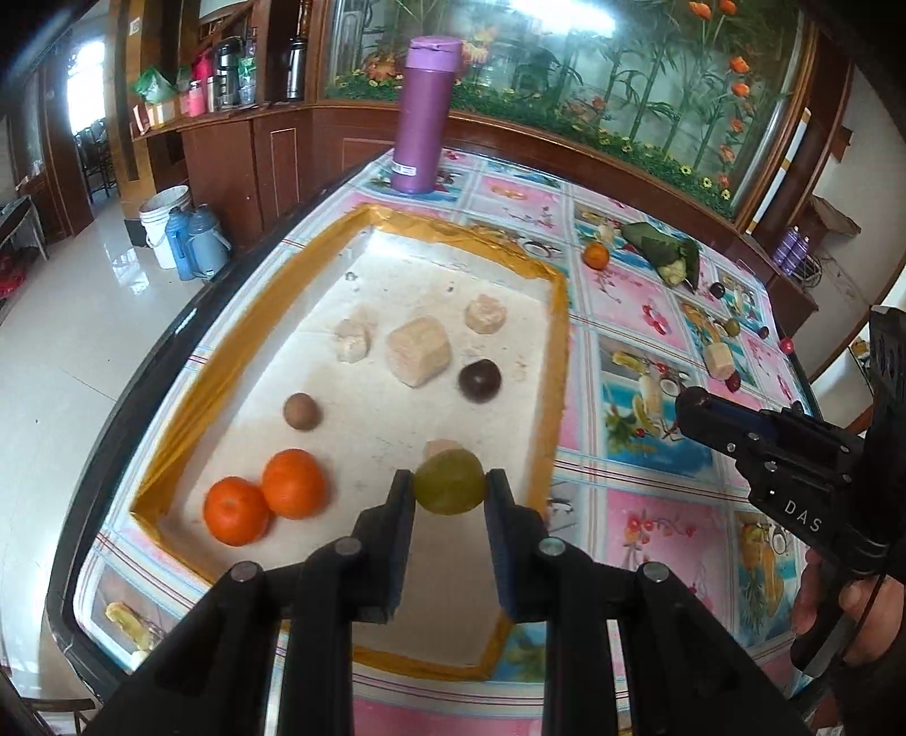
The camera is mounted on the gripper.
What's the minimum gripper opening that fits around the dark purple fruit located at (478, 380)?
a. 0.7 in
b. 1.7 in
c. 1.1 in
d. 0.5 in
c

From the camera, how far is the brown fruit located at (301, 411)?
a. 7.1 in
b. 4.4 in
a

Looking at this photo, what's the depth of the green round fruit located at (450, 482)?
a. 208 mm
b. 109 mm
b

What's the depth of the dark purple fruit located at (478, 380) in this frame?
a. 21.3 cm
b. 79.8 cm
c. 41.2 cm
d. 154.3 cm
a

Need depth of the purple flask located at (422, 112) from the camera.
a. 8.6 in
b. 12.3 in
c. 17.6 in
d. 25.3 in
b

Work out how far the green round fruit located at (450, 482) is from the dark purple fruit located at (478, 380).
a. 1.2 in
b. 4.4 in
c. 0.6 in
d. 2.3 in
b

